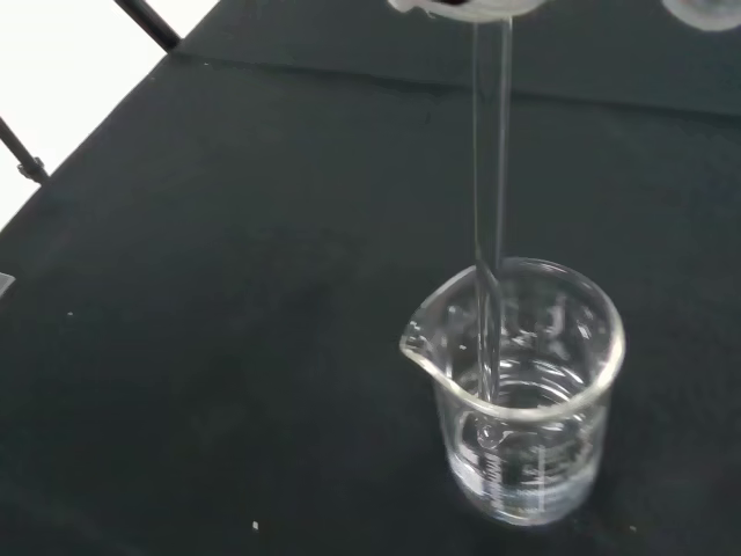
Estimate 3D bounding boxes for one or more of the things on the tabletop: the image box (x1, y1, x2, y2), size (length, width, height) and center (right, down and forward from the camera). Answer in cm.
clear glass beaker: [401, 258, 625, 526], [6.8, 6.5, 9.5], [5.8, 5.0, 27.8] cm

